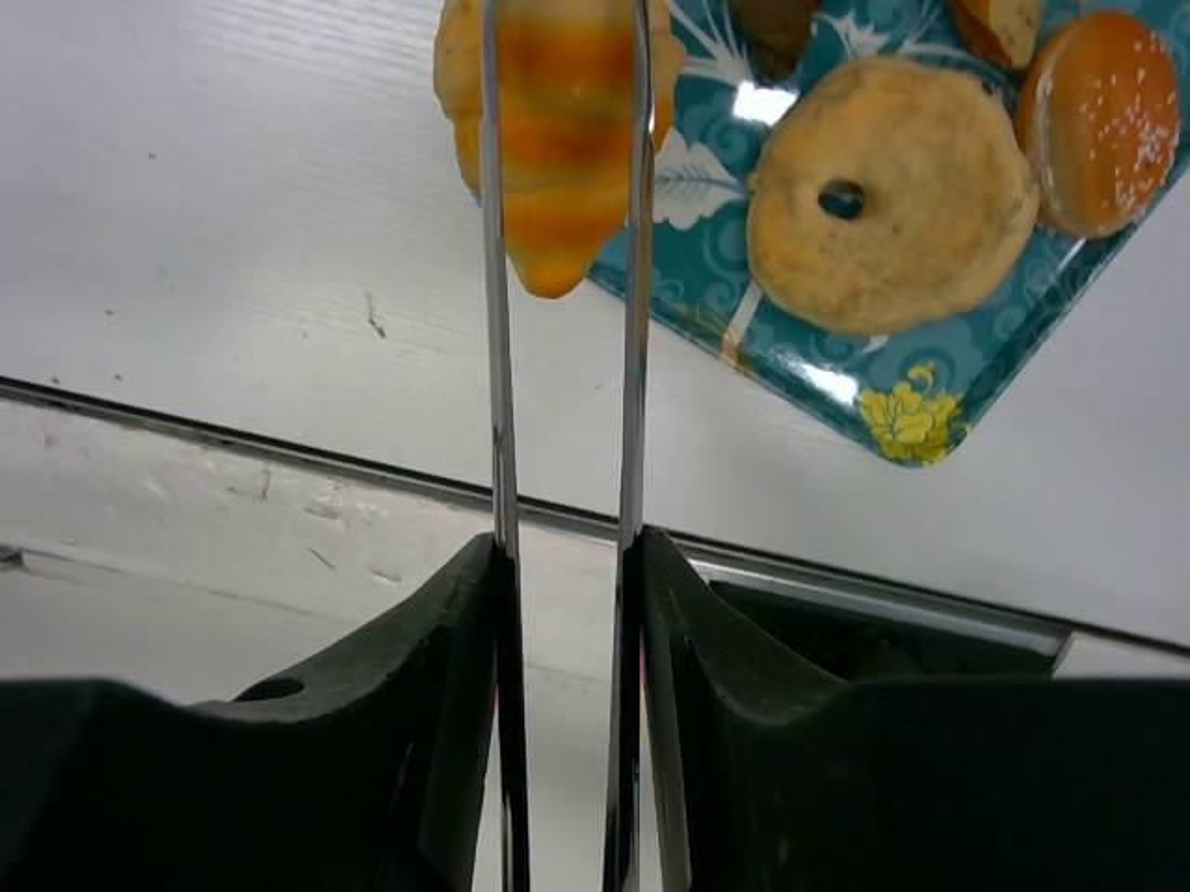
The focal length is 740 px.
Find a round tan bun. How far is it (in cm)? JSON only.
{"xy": [912, 134], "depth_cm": 28.1}
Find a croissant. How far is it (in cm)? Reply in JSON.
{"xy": [564, 47], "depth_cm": 17.8}
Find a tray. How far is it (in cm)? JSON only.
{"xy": [906, 394], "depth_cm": 35.6}
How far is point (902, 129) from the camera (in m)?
0.28
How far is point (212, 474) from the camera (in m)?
0.39
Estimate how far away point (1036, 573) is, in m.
0.39
